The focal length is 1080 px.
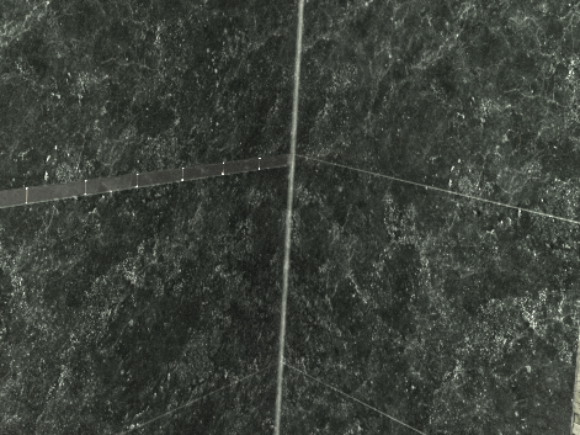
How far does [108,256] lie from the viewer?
2294 millimetres

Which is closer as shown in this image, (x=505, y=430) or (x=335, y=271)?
(x=505, y=430)

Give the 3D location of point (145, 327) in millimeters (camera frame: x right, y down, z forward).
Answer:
(-297, 231, 2426)

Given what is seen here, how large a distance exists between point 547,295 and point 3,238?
997 mm

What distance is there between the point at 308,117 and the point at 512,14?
0.78 m

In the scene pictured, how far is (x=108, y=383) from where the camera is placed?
235 cm

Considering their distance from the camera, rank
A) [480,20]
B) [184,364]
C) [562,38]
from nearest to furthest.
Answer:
[562,38] → [480,20] → [184,364]

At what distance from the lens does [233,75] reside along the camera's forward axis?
256 cm

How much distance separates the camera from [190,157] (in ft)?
8.10

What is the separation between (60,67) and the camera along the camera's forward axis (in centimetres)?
210

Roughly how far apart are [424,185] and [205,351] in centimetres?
66

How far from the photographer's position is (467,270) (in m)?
2.26

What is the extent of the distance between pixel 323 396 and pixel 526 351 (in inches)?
30.0

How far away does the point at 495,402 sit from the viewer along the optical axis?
2207 mm

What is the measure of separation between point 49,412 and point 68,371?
3.2 inches

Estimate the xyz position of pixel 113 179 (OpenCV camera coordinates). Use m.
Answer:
(-0.34, -0.08, 2.27)

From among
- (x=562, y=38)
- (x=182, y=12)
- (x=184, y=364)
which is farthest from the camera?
(x=184, y=364)

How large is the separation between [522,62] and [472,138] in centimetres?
22

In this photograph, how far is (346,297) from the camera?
2651 millimetres

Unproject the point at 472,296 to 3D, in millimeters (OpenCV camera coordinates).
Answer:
(380, 168, 2253)

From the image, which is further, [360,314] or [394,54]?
[360,314]

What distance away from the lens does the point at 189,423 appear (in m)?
2.61

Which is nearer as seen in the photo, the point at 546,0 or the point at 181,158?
the point at 546,0
